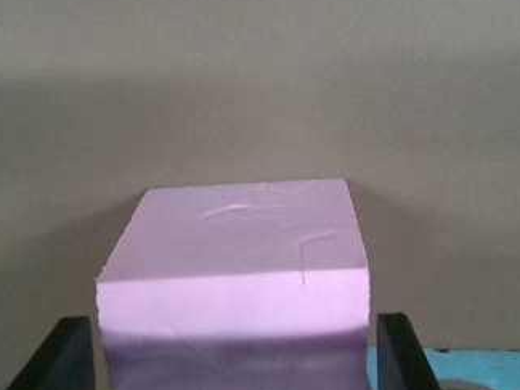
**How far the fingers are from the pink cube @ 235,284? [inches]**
~1.2 inches

